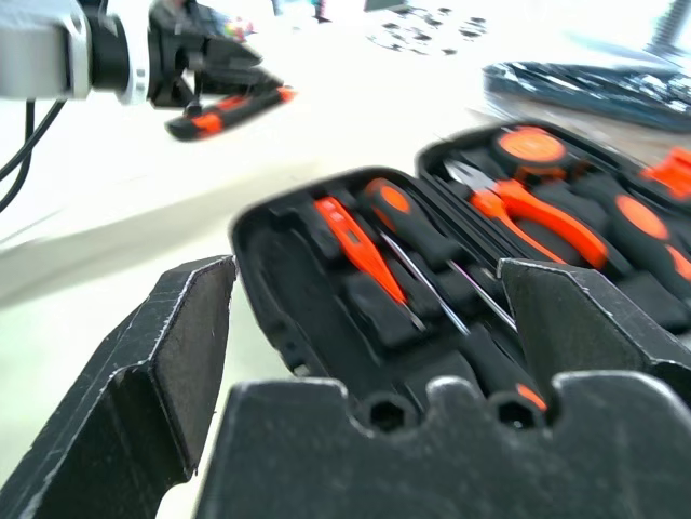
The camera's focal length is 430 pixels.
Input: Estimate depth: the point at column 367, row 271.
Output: 0.253 m
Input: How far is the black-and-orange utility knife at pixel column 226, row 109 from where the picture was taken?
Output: 0.432 m
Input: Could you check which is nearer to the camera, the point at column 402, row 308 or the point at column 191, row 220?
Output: the point at column 402, row 308
